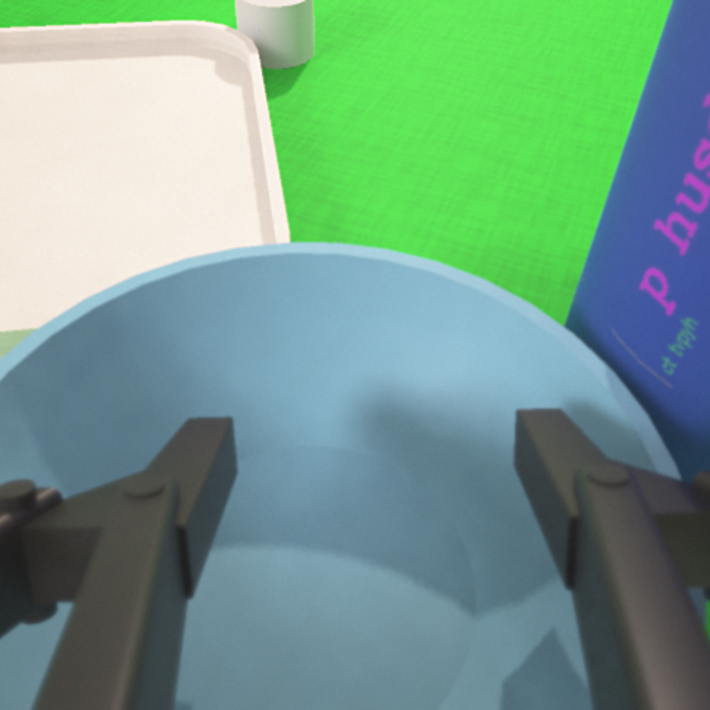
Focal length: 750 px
Question: Calculate the tool-frame translation, excluding approach, that aligns the gripper with the tray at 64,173. No need to be exact. Tell me briefly.
Answer: That's 8 centimeters to the left and 3 centimeters up.

Question: sideways offset pixel 52,332 vs gripper
No need to be exact. Tell me briefly.
Answer: Maybe 5 centimeters to the left.

Question: Relative to my gripper, is the cap on the left or the right? Tell me briefly.
Answer: left

Question: How far are the fingers' ends from pixel 531,358? No need to be exact. Tell me briefly.
Answer: 3 centimeters.

Question: Given the gripper's current pointing direction, how far ahead of the fingertips is the cap? No need to be exact. Tell me briefly.
Answer: 15 centimeters or so.

Question: Please give the three-axis offset from the jaws to the bowl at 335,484. No need to be exact. Answer in a sentence.
Answer: You'd move 1 centimeter to the left, 2 centimeters down and 2 centimeters forward.

Question: How far above or below the gripper's pointing line does the cap sit in the in-hand camera? No need to be exact. Tell me briefly.
Answer: Nudge it 7 centimeters up.

Question: Before grasping pixel 303,521, what lateral and vertical alignment move is needed? No need to be exact. Tell me briefly.
Answer: Shift it 1 centimeter to the left and 2 centimeters down.

